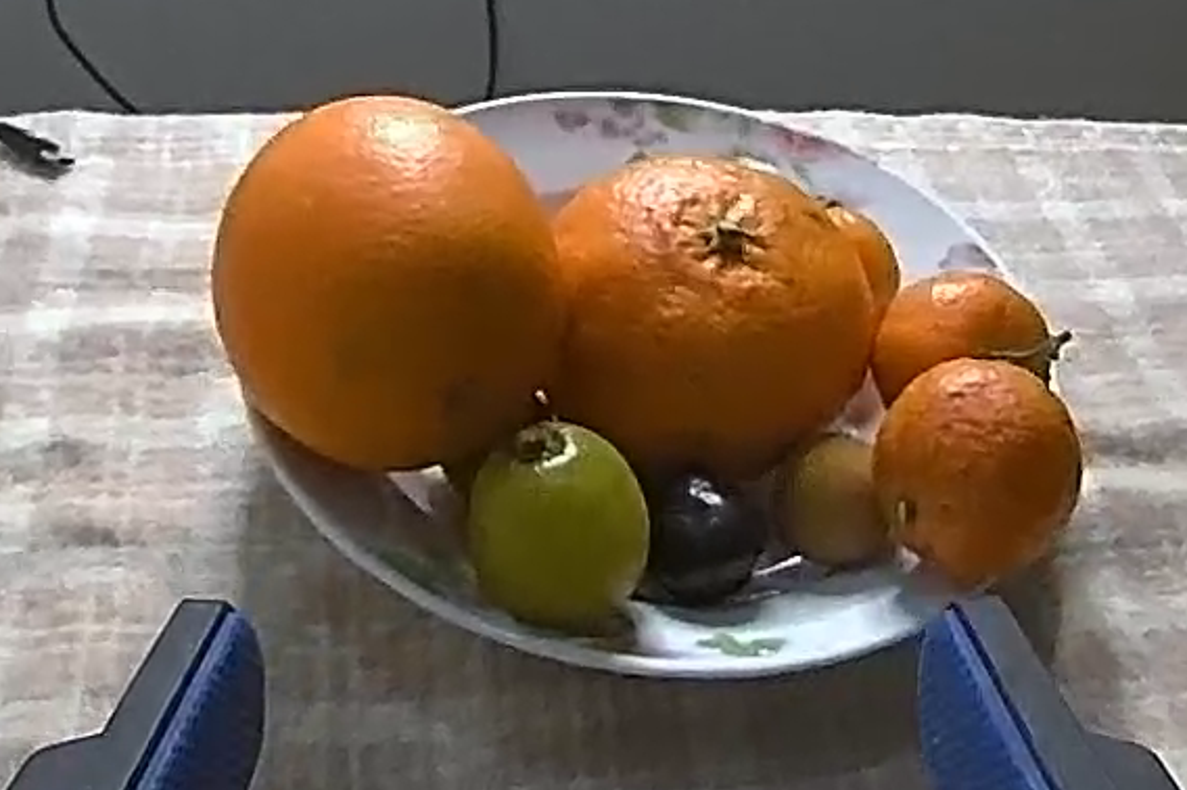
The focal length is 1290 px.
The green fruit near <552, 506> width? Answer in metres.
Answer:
0.031 metres.
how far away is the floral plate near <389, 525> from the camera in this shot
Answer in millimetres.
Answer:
238 millimetres.
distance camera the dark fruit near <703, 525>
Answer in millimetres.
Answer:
236 millimetres.
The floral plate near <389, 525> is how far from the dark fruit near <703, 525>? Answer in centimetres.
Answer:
5.9 centimetres.
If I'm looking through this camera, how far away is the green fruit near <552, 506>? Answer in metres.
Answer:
0.215 metres.
